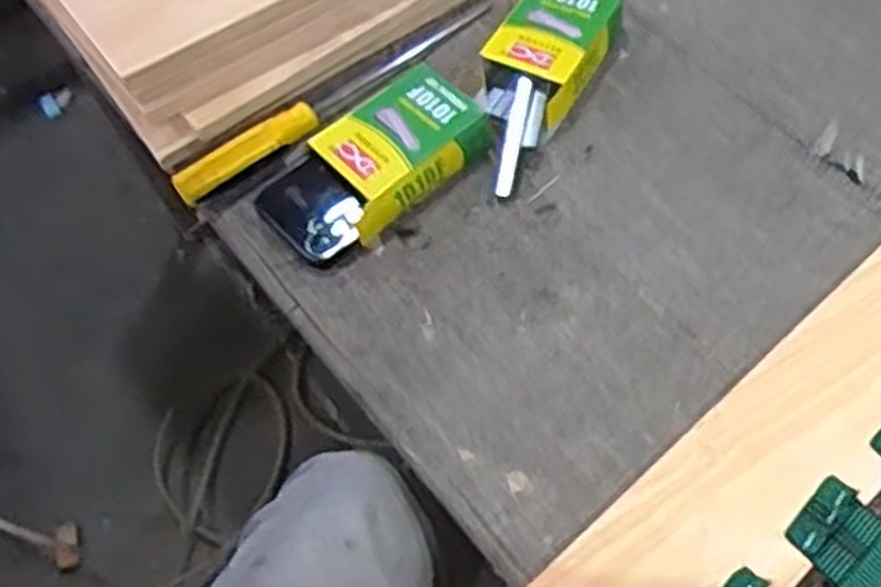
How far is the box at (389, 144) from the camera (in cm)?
68.7
